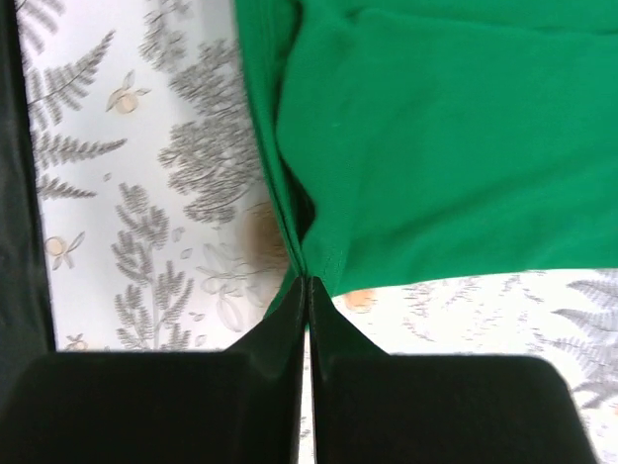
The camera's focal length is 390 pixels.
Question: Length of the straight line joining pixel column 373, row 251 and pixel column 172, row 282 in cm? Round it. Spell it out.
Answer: ten centimetres

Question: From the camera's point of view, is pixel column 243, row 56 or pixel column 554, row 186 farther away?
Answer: pixel column 554, row 186

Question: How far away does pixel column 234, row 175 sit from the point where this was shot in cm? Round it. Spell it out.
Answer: eighteen centimetres

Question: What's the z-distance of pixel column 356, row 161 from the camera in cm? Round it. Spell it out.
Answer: nineteen centimetres

